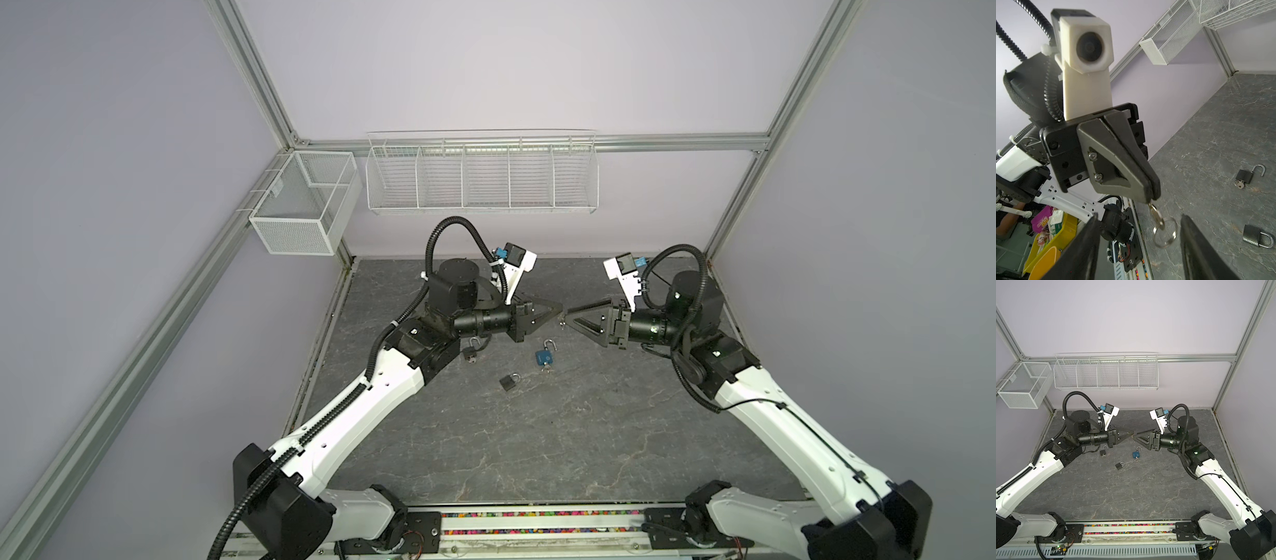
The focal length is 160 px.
Q: How far forward along the gripper's axis does the open dark padlock near (1248, 175) sit relative to the gripper's fingertips? No need to be exact. Tell me briefly.
A: About 0.25 metres along the axis.
Q: Does the open dark padlock near (1248, 175) lie left or right of the jaws? Tell me briefly.
A: The answer is right.
